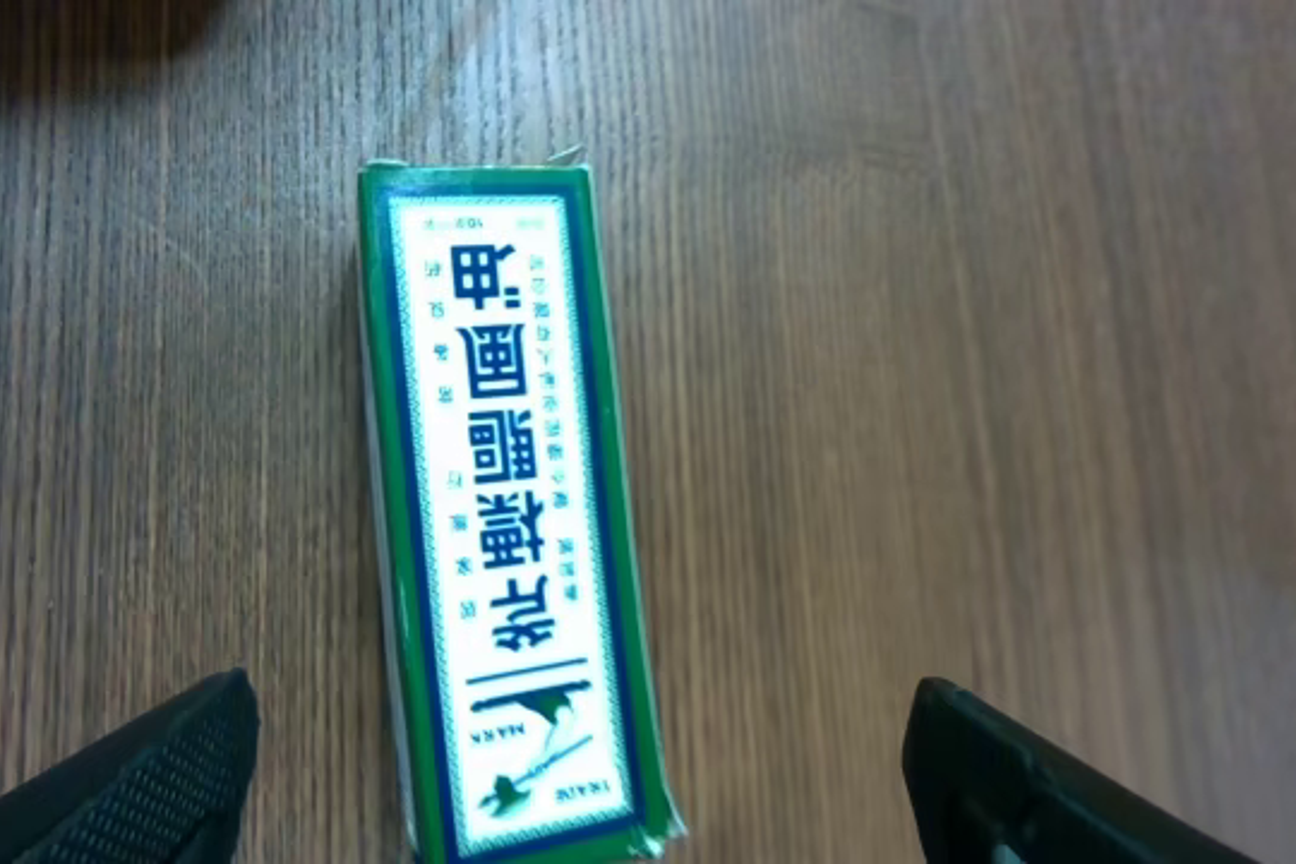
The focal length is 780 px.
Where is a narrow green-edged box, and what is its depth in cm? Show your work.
Position in the image: (517, 639)
Edge pixels: (381, 528), (625, 494)
Size in pixels = sqrt((625 - 381)^2 + (528 - 494)^2) = 246 px
True size: about 3.3 cm
Depth = focal length * true size / size in pixels = 780 * 3.3 / 246 = 10.5 cm
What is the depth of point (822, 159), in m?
0.158
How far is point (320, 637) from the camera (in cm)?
11.7
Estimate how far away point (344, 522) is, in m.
0.120
